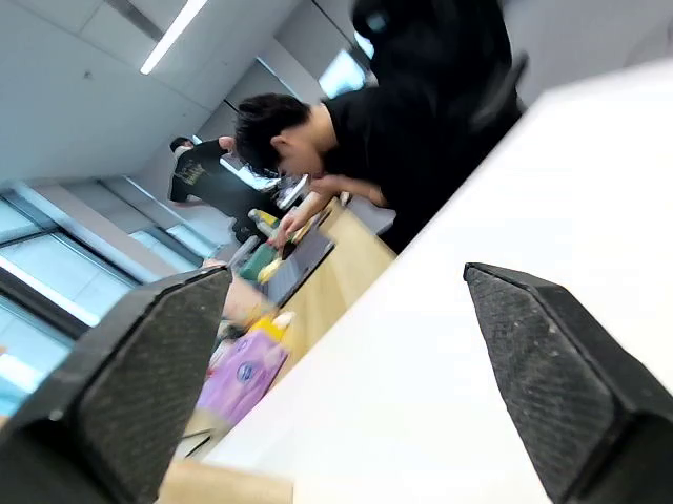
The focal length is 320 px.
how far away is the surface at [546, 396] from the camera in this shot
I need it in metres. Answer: 0.063 metres
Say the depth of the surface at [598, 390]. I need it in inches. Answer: 2.0 inches
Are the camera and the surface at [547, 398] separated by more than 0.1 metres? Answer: no
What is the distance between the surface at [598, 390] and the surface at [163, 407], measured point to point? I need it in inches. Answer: 3.1 inches
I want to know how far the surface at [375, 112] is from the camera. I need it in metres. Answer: 0.874 metres
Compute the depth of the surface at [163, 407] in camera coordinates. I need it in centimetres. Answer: 6.4 centimetres
